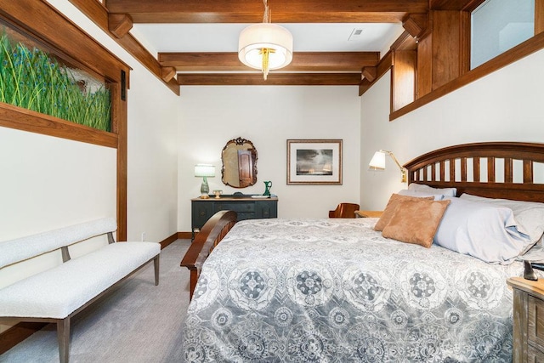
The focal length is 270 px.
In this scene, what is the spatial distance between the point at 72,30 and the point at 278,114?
11.1ft

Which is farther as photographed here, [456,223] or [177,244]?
[177,244]

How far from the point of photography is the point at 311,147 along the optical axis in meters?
5.18

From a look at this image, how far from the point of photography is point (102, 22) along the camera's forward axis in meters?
2.91

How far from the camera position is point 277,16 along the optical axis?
2973 millimetres

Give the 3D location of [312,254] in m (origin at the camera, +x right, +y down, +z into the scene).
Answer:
(0.24, 0.44, 1.61)

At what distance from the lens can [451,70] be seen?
2.71 meters

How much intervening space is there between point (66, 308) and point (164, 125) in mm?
3511

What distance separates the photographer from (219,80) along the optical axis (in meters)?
5.12

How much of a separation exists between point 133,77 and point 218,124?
186 cm

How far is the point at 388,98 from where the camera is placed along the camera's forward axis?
392cm

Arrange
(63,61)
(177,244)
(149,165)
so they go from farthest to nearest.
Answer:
(177,244) > (149,165) > (63,61)

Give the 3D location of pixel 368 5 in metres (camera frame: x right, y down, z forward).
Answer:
(1.06, -1.94, 2.93)

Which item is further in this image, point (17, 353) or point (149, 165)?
point (149, 165)

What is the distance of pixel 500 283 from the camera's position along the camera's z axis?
4.71ft

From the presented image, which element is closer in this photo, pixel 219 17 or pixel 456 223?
pixel 456 223

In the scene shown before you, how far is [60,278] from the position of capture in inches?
72.5

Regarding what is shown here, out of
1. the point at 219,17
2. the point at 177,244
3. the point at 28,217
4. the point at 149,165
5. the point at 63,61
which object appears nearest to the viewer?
the point at 28,217

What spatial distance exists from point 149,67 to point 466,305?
178 inches

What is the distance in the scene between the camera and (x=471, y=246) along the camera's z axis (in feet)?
5.30

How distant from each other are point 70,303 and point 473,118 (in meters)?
3.29

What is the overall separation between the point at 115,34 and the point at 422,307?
3.93 m

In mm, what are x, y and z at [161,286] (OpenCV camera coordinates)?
(-1227, 1166, 2943)
